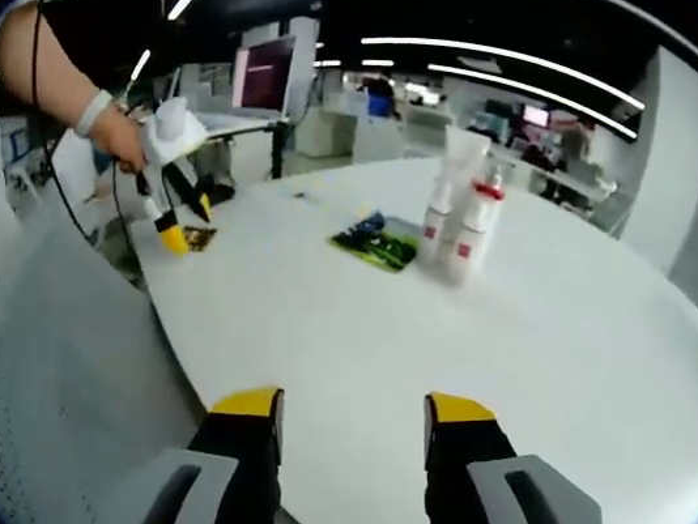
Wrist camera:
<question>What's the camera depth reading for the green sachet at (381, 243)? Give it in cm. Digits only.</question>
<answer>39.3</answer>
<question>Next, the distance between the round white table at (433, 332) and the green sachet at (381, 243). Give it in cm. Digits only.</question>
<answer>16.4</answer>
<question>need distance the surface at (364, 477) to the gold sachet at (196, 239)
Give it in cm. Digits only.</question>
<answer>36.9</answer>
